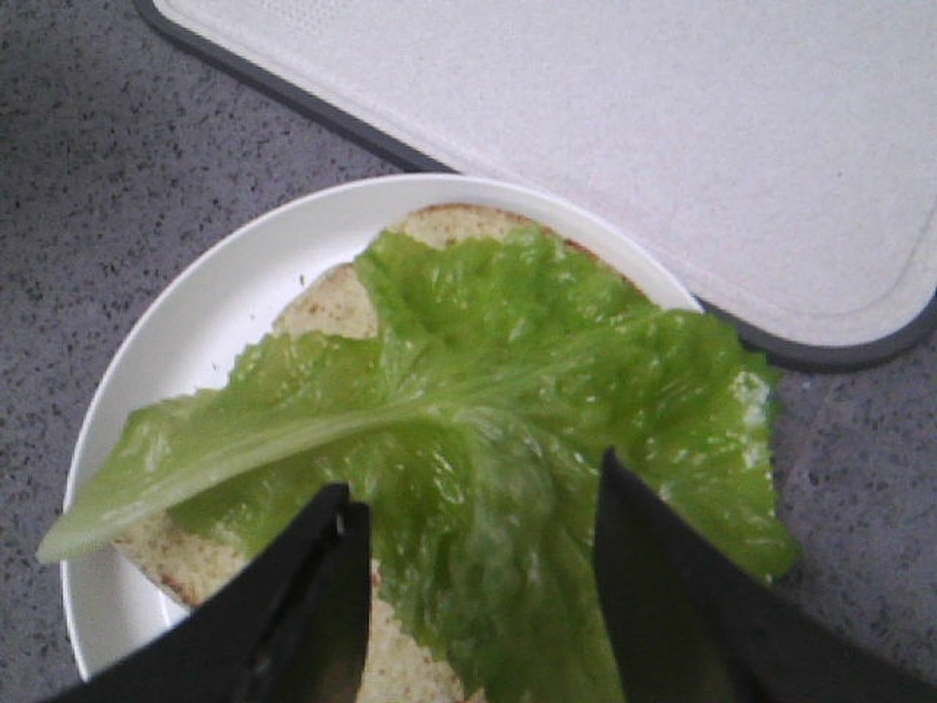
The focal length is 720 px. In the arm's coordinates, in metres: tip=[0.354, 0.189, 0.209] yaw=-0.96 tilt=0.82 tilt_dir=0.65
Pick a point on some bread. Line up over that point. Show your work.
Bread: at (186, 564)
Where the gripper would land: (492, 577)
Gap right in the picture ≈ -0.077 m
Gap up in the picture ≈ 0.008 m
Picture right, in the arm's axes = (cos(yaw), sin(yaw)) = (cos(-0.96), sin(-0.96)) = (0.574, -0.819)
Picture up, in the arm's axes = (-sin(yaw), cos(yaw)) = (0.819, 0.574)
Move = gap right × picture right + gap up × picture up = -0.077 × (0.574, -0.819) + 0.008 × (0.819, 0.574) = (-0.038, 0.068) m
New position = tip + move = (0.354, 0.189) + (-0.038, 0.068) = (0.316, 0.257) m
Length of the move = √((-0.038)² + 0.068²) = 0.078 m
Lined up before the move (within 0.02 m)? 0.078 ≥ 0.02, so no
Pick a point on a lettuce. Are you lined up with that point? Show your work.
Lettuce: at (516, 362)
Where the gripper would land: (492, 577)
Gap right in the picture ≈ 0.008 m
Gap up in the picture ≈ 0.053 m
Picture right, in the arm's axes = (cos(yaw), sin(yaw)) = (cos(-0.96), sin(-0.96)) = (0.574, -0.819)
Picture up, in the arm's axes = (-sin(yaw), cos(yaw)) = (0.819, 0.574)
Move = gap right × picture right + gap up × picture up = 0.008 × (0.574, -0.819) + 0.053 × (0.819, 0.574) = (0.048, 0.024) m
New position = tip + move = (0.354, 0.189) + (0.048, 0.024) = (0.402, 0.213) m
Length of the move = √(0.048² + 0.024²) = 0.054 m
Lined up (within 0.02 m)? 0.054 ≥ 0.02, so no
